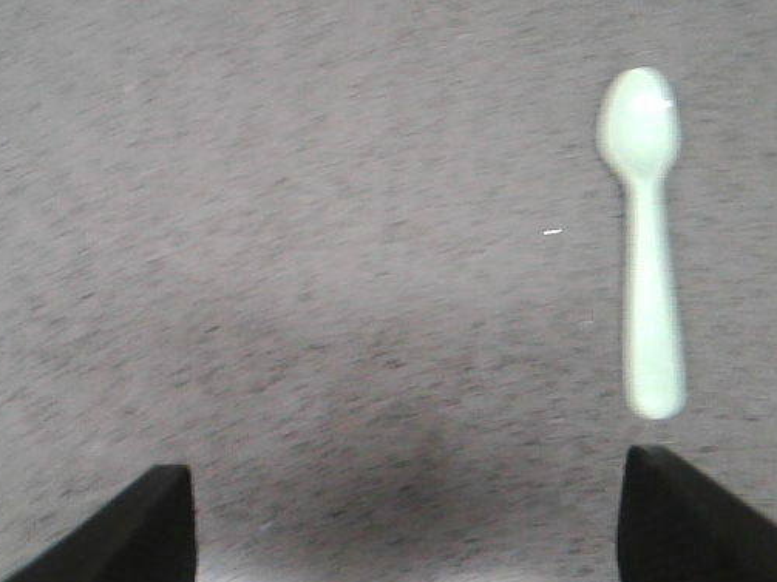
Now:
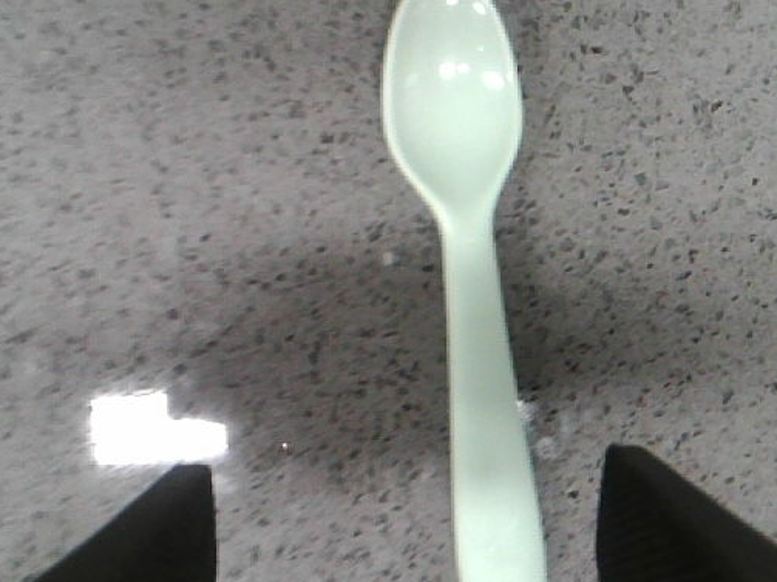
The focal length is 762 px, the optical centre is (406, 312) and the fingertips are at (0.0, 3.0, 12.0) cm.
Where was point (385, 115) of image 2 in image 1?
[600, 137]
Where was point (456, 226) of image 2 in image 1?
[640, 188]
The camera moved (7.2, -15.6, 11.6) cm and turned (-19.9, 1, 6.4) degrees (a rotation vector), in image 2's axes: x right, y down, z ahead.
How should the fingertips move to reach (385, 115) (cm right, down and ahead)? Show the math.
Match in image 1: (600, 137)
Lens distortion: small
Corrected for the turn = (600, 137) rotated by (19.9, -1, -6.4) degrees = (576, -203)
Disparity in y = -203 - 115 = -318 px
Pixels from centre = -203 - 312 = -515 px
Depth = (focal length * move down - pixels from centre * move ahead) / disparity = (762 * (-15.6) - (-515) * 11.6) / (-318) = (-11887.2 - (-5974)) / (-318) = -5913.2 / (-318) = 18.6 cm
Right of the camera = (x - centre x) * depth / focal length = (385 - 406) * 18.6 / 762 = -0.5 cm
Down from the camera = (y - centre y) * depth / focal length = (115 - 312) * 18.6 / 762 = -4.8 cm
From the fingertips = (right, down, depth) - fingertips = (-0.5, -4.8, 18.6) - (0.0, 3.0, 12.0) = (-0.5, -7.8, 6.6) cm
Between the fingers? no
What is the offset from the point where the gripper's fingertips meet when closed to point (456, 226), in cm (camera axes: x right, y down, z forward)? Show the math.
Match in image 1: (640, 188)
Lens distortion: small
Corrected for the turn = (640, 188) rotated by (19.9, -1, -6.4) degrees = (623, -141)
Disparity in y = -141 - 226 = -367 px
Pixels from centre = -141 - 312 = -453 px
Depth = (focal length * move down - pixels from centre * move ahead) / disparity = (762 * (-15.6) - (-453) * 11.6) / (-367) = (-11887.2 - (-5254.8)) / (-367) = -6632.4 / (-367) = 18.1 cm
Right of the camera = (x - centre x) * depth / focal length = (456 - 406) * 18.1 / 762 = 1.2 cm
Down from the camera = (y - centre y) * depth / focal length = (226 - 312) * 18.1 / 762 = -2.0 cm
From the fingertips = (right, down, depth) - fingertips = (1.2, -2.0, 18.1) - (0.0, 3.0, 12.0) = (1.2, -5.0, 6.1) cm
Between the fingers? no
